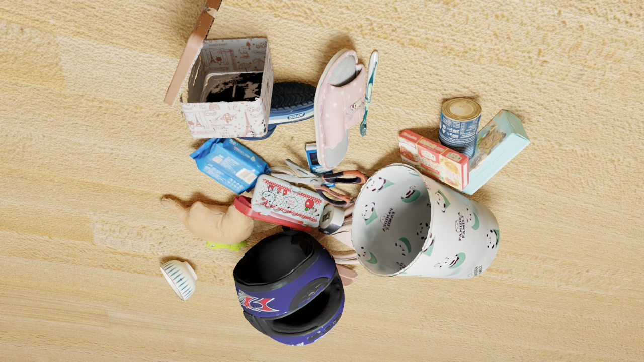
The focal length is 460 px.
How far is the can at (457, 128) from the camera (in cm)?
89.5
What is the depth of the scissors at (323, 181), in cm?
100.8
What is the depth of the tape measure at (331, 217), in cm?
109.2
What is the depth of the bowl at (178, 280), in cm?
127.3
